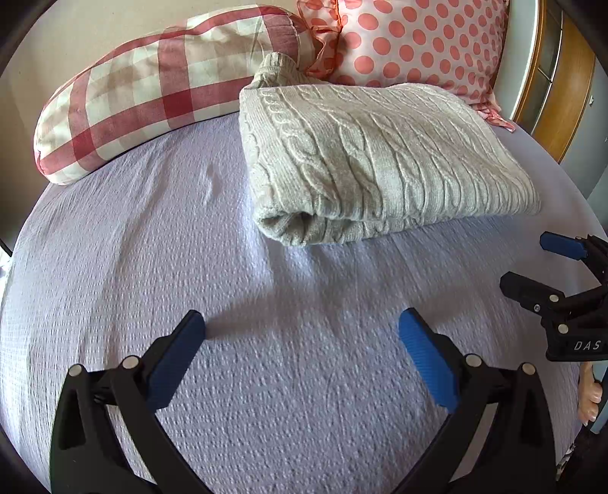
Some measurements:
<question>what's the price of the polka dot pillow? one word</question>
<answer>unknown</answer>
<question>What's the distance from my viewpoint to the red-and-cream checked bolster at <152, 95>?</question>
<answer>The camera is separated from the red-and-cream checked bolster at <152, 95> by 6.8 inches.</answer>
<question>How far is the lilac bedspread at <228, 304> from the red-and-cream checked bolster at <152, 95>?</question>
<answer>Measured in 3D, the distance from the lilac bedspread at <228, 304> to the red-and-cream checked bolster at <152, 95> is 9.4 inches.</answer>
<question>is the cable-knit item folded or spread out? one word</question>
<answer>folded</answer>
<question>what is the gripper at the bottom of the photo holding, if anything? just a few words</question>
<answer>nothing, its jaws are empty</answer>
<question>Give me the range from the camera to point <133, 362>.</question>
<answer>The depth of point <133, 362> is 2.4 inches.</answer>
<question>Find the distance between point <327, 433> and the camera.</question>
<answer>The distance from the camera to point <327, 433> is 3.2 inches.</answer>
